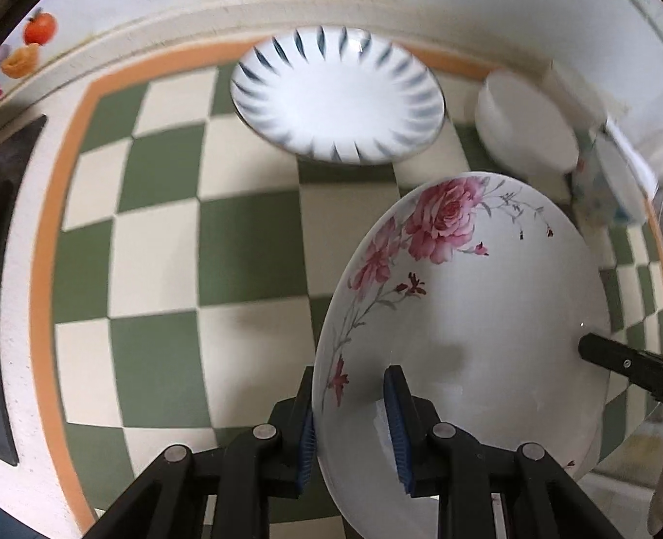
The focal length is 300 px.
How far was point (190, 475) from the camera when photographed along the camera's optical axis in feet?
0.19

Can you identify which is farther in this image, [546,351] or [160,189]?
[160,189]

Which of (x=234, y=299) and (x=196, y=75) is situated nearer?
(x=234, y=299)

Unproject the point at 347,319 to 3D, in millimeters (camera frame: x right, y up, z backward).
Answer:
(6, -19, -110)

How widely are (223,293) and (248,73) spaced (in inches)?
7.44

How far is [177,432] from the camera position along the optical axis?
163 mm

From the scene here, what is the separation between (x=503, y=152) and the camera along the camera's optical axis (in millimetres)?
225

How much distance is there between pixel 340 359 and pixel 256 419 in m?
0.10

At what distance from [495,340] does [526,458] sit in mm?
106

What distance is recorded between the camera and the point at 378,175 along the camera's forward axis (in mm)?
225

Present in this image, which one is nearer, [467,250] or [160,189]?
[467,250]

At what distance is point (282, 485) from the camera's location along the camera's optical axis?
0.202ft

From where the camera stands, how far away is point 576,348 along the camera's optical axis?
0.14m

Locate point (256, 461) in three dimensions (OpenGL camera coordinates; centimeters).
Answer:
(-2.0, -4.8, -6.2)

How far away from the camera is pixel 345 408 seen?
116 mm

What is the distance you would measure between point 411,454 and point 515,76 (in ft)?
1.53

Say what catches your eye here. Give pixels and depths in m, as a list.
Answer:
- plain white bowl (525, 120): 0.211 m
- green checkered mat (154, 257): 0.191 m
- blue-striped plate (340, 97): 0.242 m

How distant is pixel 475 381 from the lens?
0.15 meters
